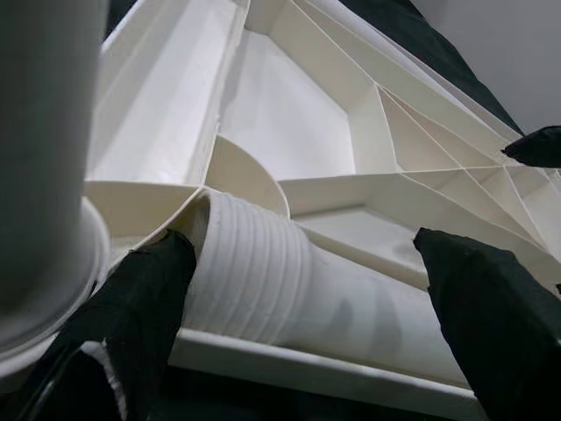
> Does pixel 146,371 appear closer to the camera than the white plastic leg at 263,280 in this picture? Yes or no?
Yes.
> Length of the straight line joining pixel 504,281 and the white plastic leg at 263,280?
5.7 cm.
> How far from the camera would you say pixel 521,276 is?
6.9 cm.
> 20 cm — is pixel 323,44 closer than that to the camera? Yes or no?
No.
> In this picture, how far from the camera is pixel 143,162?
16.2 cm.
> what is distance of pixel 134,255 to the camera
7.5 cm.
